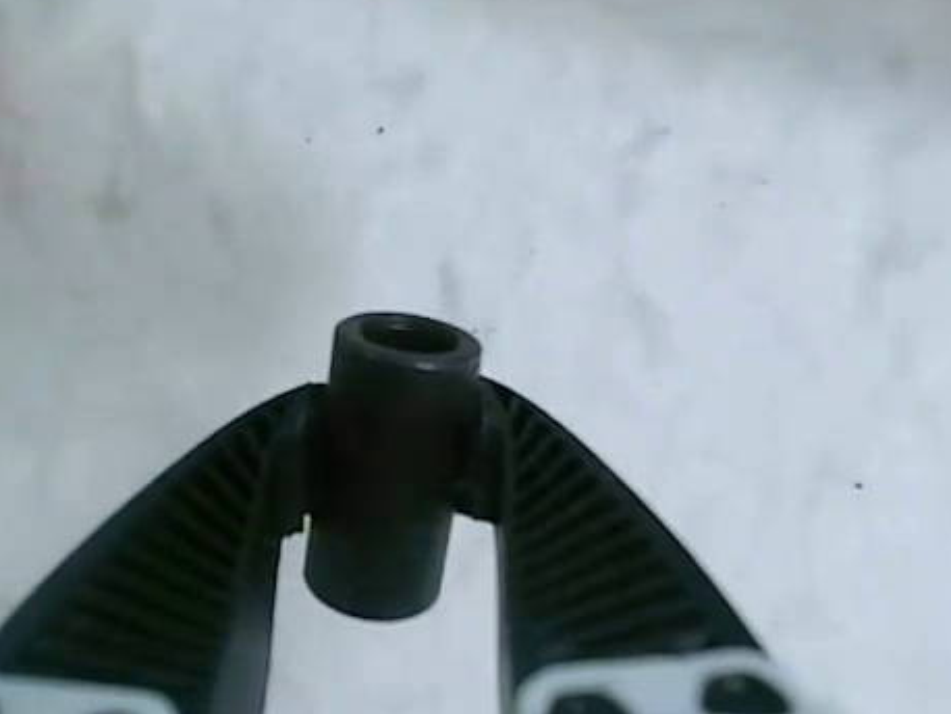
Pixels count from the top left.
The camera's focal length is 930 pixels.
Q1. how long the dark sleeve in real life
A1. approximately 40 millimetres

Q2. For a two-finger grasp, how wide is the dark sleeve?
A2. approximately 19 millimetres

Q3. Say which is more distant from the camera: the dark sleeve or the white table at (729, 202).
A3. the white table

